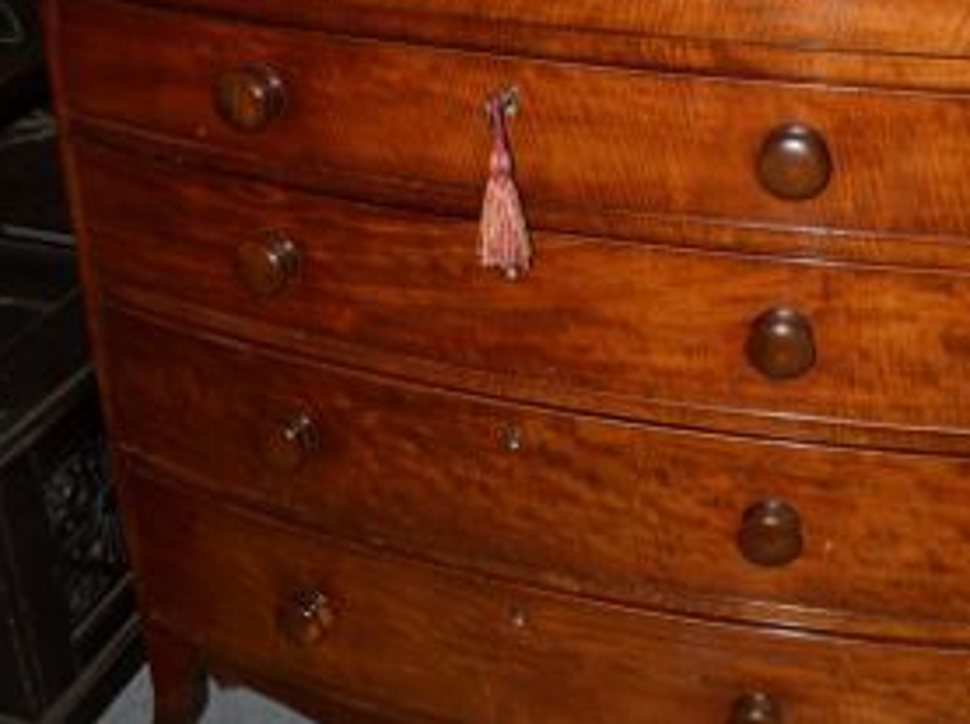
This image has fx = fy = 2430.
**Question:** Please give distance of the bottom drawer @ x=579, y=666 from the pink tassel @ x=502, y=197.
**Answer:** ~0.55 m.

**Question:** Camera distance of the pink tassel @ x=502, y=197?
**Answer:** ~2.16 m.

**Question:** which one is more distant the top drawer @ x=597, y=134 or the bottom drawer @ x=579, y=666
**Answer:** The bottom drawer.

